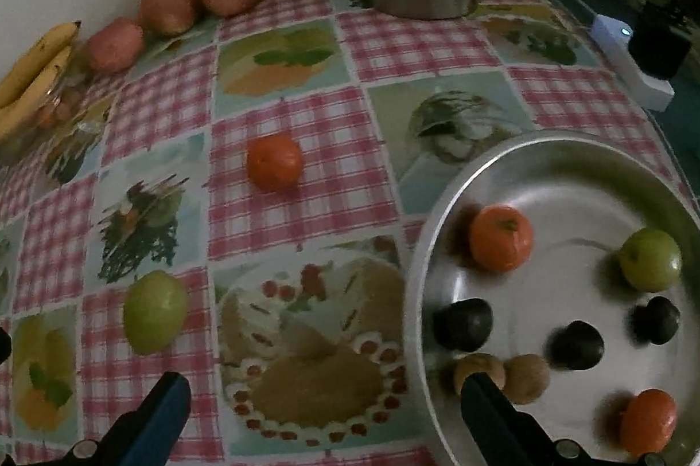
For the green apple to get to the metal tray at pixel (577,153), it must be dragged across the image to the right.
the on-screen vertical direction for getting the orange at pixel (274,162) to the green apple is down
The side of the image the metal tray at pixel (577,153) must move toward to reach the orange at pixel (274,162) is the left.
